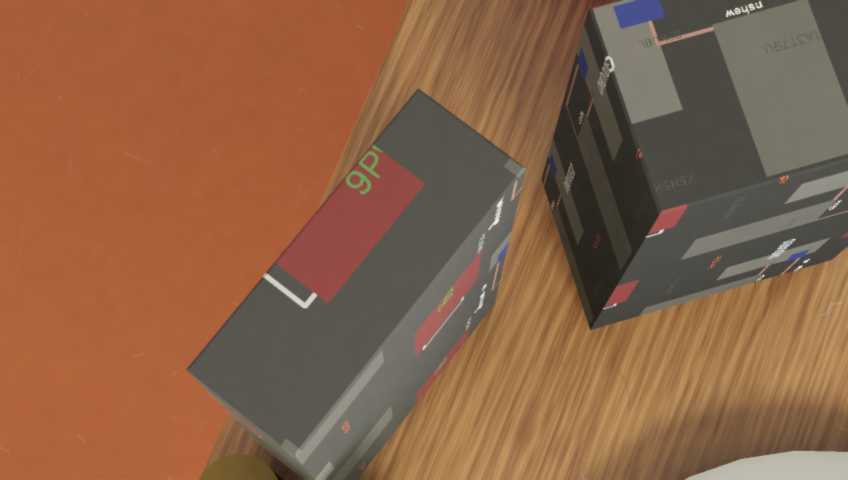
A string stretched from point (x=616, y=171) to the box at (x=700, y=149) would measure 4 cm.
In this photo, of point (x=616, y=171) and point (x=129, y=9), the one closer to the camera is point (x=616, y=171).
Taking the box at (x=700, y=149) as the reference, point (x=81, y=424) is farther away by 106 cm.
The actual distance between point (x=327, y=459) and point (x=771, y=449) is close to 20 cm.
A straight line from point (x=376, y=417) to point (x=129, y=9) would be 117 cm long.
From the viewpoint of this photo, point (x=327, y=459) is 45 cm away.
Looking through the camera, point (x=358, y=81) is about 156 cm away.
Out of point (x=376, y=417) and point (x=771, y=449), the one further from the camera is point (x=771, y=449).
